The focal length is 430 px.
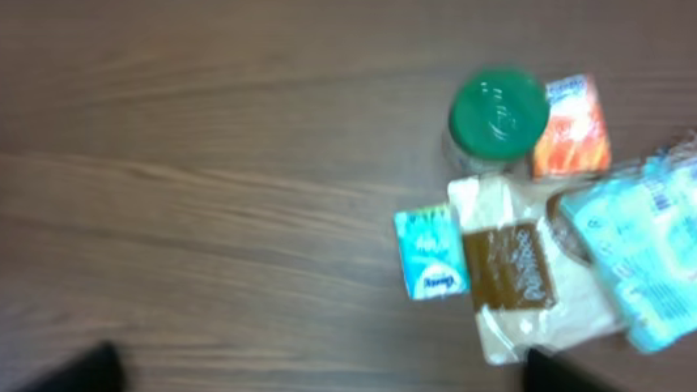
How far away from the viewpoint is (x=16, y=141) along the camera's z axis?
1.496 feet

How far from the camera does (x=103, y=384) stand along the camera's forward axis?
78 mm

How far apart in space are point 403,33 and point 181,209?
273 mm

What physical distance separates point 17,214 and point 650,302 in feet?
1.939

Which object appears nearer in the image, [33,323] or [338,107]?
[338,107]

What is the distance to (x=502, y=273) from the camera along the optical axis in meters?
0.347

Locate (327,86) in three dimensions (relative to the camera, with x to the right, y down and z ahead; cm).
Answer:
(-2.0, -10.4, 40.6)

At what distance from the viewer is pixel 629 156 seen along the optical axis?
357 mm

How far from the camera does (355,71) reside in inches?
15.87

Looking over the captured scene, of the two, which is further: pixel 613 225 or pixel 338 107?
pixel 338 107

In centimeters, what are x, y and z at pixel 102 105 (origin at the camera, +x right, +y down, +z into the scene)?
(-26.2, -9.7, 44.3)

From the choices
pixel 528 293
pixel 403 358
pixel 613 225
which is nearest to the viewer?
pixel 613 225

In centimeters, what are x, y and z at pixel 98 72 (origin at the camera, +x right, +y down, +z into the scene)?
(-26.9, -13.3, 44.8)

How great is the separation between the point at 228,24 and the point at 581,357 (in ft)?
1.455

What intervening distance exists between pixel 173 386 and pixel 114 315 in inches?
3.70

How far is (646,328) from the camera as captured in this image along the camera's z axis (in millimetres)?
290

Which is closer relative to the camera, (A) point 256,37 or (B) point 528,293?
(B) point 528,293

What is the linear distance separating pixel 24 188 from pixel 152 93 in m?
0.181

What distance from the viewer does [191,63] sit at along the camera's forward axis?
0.431 metres

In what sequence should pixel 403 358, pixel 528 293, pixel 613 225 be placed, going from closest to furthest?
pixel 613 225
pixel 528 293
pixel 403 358

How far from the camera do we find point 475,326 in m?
0.361

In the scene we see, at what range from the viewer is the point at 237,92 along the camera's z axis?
1.377 ft

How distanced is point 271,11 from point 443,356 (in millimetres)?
364
